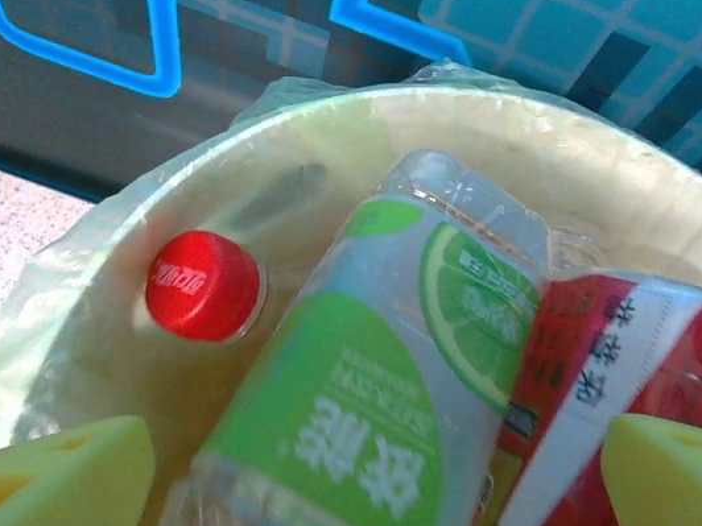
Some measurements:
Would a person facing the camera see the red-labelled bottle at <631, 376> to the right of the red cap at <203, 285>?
no
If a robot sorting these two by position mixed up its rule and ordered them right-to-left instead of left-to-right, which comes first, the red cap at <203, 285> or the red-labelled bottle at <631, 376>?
the red-labelled bottle
